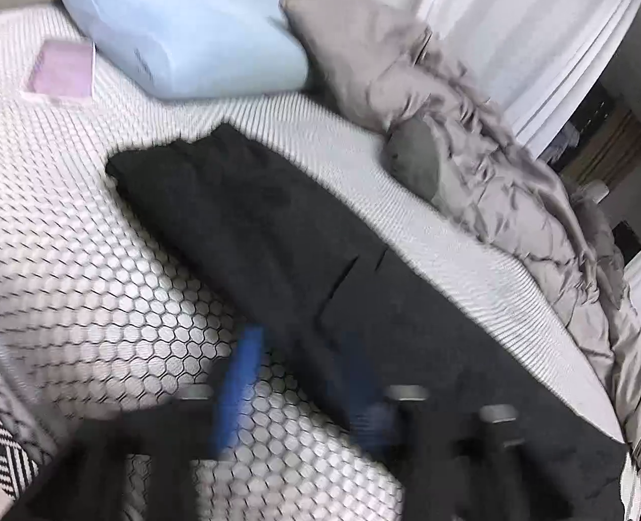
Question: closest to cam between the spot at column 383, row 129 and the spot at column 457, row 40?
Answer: Should be the spot at column 383, row 129.

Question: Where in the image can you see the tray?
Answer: I don't see the tray anywhere in the frame.

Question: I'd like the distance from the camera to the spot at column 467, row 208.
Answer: It's about 58.7 centimeters away.

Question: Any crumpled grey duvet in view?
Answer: Yep.

